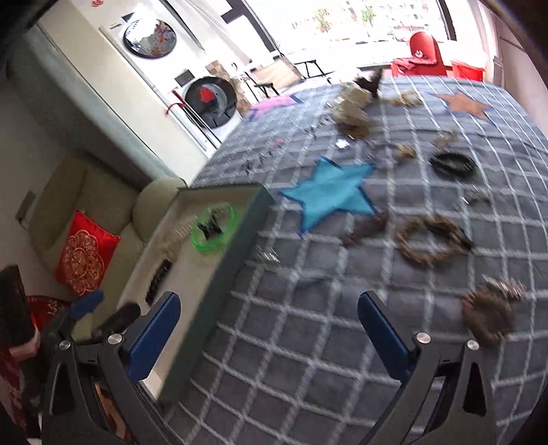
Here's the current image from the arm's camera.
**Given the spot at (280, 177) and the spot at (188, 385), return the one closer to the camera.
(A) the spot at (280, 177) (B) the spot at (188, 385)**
B

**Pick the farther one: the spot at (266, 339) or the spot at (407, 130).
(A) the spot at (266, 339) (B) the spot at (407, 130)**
B

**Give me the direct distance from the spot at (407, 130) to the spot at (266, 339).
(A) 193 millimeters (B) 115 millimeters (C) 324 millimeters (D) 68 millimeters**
C

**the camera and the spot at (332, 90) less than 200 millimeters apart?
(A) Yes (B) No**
B

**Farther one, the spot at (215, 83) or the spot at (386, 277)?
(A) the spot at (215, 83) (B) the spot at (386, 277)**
A

